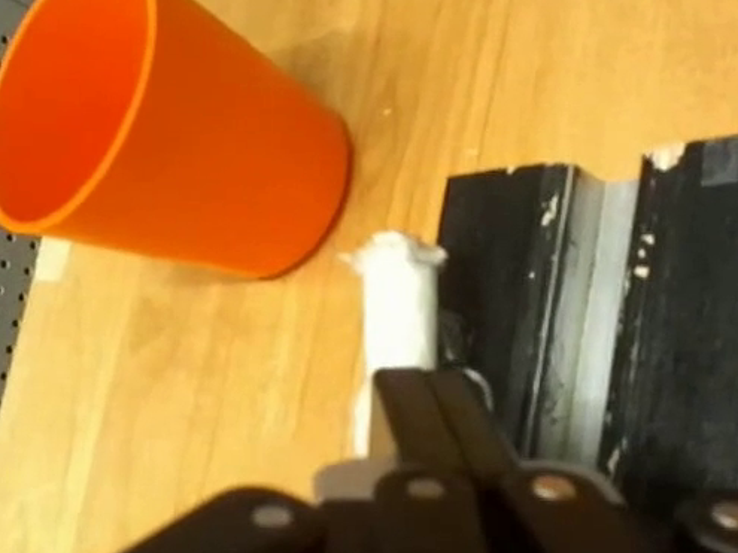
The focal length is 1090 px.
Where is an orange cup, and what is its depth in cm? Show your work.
Position in the image: (194, 124)
Edge pixels: (146, 257), (197, 2)
Span in the image = √((197 − 146)² + (257 − 2)²) = 260 px
Real span ≈ 6.8 cm
Depth = focal length × real span / span in the image = 1090 × 6.8 / 260 = 28.5 cm
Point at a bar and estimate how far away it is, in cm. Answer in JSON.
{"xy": [723, 327], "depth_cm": 16.1}
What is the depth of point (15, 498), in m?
0.408
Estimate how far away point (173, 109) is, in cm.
26.2
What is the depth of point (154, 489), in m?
0.349
